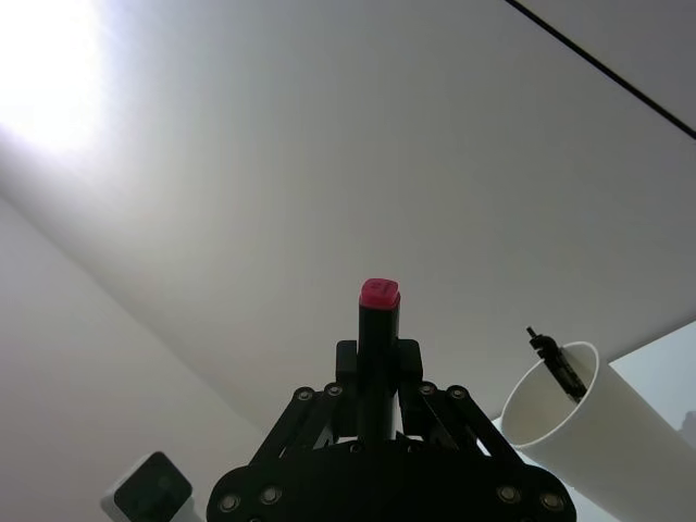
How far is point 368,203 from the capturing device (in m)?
0.512

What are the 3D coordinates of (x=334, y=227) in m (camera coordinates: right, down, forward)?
(-0.021, -0.043, 0.559)

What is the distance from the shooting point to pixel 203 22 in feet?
1.622

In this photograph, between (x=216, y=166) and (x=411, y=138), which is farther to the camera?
(x=216, y=166)

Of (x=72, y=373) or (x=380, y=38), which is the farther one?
(x=72, y=373)

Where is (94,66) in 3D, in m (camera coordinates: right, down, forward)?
(-0.381, -0.289, 0.629)

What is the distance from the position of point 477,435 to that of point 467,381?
48.4 cm

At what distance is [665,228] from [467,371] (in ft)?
0.973

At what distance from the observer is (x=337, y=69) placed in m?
0.443

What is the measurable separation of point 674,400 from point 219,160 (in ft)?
1.894

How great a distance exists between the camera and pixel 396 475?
107 mm

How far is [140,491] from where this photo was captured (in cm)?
27.9

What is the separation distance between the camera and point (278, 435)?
5.35 inches

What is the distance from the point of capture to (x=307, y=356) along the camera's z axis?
29.35 inches

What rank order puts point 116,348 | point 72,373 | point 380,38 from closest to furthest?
point 380,38, point 72,373, point 116,348

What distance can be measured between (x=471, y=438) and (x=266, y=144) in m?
0.481

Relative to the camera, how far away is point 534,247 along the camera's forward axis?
1.438 ft

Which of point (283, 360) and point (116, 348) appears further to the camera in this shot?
point (116, 348)

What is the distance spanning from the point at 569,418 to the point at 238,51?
48.7 cm

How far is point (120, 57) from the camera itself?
59.1 cm

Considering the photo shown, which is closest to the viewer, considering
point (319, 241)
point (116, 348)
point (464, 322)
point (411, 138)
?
point (411, 138)

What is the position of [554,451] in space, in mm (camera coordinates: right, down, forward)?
(120, 112, 249)

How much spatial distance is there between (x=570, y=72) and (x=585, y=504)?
353 mm
